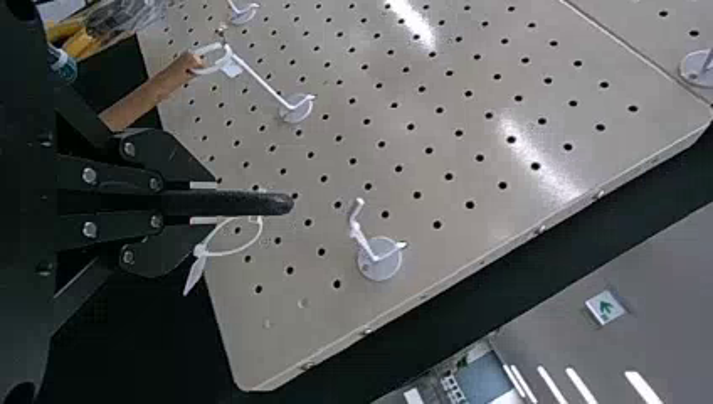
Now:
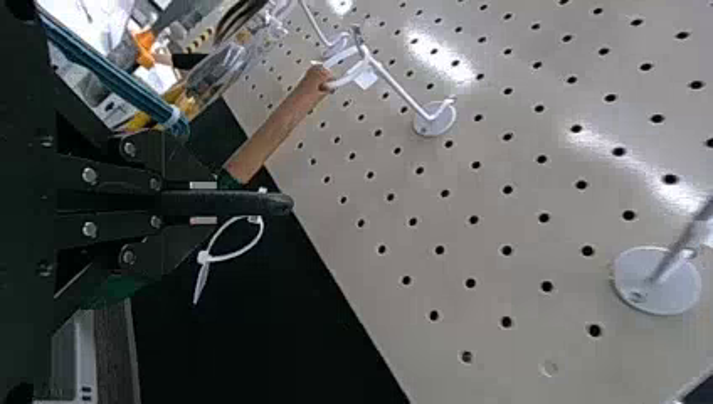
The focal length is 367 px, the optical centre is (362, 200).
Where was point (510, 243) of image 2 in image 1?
[312, 217]
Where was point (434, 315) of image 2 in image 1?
[248, 258]
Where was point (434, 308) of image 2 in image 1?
[249, 254]
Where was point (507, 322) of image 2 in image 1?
[290, 270]
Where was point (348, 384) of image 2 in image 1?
[180, 298]
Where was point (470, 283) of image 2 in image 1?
[277, 240]
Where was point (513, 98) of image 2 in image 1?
[353, 108]
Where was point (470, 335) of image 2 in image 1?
[265, 275]
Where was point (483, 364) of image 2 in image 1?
[267, 295]
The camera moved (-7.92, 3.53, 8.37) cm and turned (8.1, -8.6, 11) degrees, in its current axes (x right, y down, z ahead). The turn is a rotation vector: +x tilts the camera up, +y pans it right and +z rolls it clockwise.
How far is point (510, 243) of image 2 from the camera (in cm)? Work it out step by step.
Same point in image 1: (312, 217)
Lens distortion: small
Corrected for the turn = (312, 217) rotated by (-8.1, 8.6, -11) degrees = (376, 273)
Disparity in x = 376 - 510 = -134 px
Pixels from centre = 376 - 362 = 14 px
Depth = (focal length * move right - pixels from centre * move ahead) / disparity = (367 * (-7.92) - 14 * 8.37) / (-134) = (-2906.64 - 117.18) / (-134) = -3023.82 / (-134) = 22.6 cm
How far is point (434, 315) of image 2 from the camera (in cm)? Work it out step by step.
Same point in image 1: (248, 258)
Lens distortion: small
Corrected for the turn = (248, 258) rotated by (-8.1, 8.6, -11) degrees = (321, 326)
Disparity in x = 321 - 434 = -113 px
Pixels from centre = 321 - 362 = -41 px
Depth = (focal length * move right - pixels from centre * move ahead) / disparity = (367 * (-7.92) - (-41) * 8.37) / (-113) = (-2906.64 - (-343.17)) / (-113) = -2563.47 / (-113) = 22.7 cm
